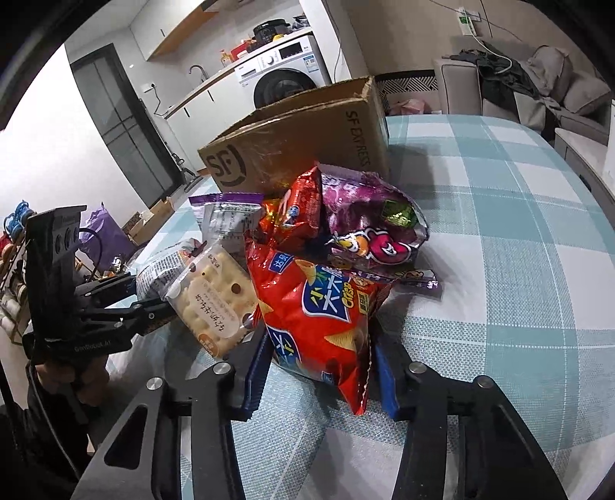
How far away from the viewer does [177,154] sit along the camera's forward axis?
217.0 centimetres

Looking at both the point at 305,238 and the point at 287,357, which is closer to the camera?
the point at 287,357

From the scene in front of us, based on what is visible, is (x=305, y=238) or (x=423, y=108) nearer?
(x=305, y=238)

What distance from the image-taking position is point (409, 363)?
7.8cm

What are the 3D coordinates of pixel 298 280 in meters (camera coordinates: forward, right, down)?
(0.096, -0.008, 0.006)

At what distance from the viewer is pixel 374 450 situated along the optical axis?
95 mm

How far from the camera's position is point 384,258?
14.2 cm

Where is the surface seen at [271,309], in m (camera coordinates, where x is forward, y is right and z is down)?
(0.094, -0.019, 0.018)

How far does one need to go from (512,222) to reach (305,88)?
5.365ft

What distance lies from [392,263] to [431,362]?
0.219 feet

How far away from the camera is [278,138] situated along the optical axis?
0.687ft

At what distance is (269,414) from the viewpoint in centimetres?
12.8

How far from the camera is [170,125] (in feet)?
6.408

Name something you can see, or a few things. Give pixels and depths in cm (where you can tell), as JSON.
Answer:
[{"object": "open SF cardboard box", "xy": [308, 146], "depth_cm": 20.8}, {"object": "tablecloth", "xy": [519, 250], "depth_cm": 14.0}, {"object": "clear biscuit pack", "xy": [211, 296]}, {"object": "purple candy bag", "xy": [373, 227], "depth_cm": 14.9}, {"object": "red crisp bag", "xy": [319, 319], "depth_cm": 9.0}]

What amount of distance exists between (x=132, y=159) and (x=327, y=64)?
2139 mm

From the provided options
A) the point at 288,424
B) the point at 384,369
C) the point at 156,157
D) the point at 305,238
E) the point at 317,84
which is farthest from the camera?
the point at 156,157

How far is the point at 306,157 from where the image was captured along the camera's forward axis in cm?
21.8

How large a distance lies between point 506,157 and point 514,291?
237mm
